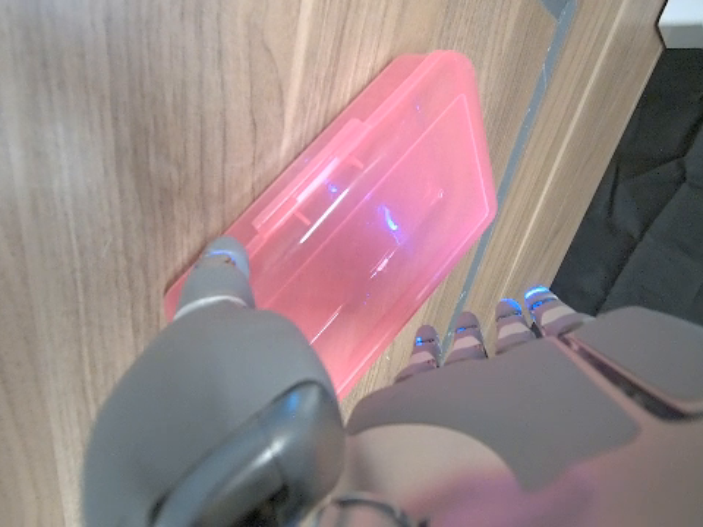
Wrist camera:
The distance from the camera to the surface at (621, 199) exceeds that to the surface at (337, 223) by 36 centimetres.
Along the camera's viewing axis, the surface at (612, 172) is 53 centimetres out.
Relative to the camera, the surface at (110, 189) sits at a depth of 15 centimetres.
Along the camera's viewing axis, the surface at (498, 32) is 25 centimetres out.
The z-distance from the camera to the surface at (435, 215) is 21 centimetres.
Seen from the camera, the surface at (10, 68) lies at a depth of 12 centimetres.
